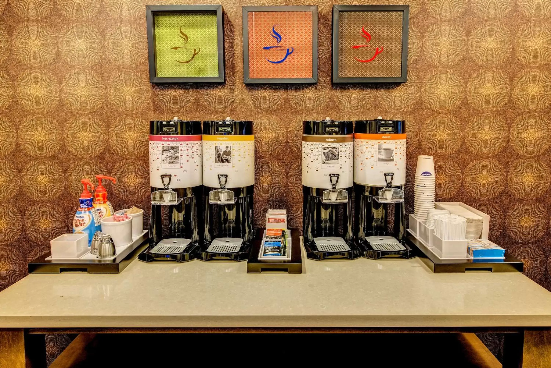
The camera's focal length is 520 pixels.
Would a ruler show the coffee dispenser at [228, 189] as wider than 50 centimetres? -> No
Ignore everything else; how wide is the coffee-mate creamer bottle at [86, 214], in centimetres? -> About 10.0 centimetres
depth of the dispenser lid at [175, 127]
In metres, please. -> About 2.115 metres
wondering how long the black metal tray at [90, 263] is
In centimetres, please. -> About 46.4 centimetres
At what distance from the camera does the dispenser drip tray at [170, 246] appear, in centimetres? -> About 218.0 centimetres
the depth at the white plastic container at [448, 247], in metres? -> About 1.992 metres
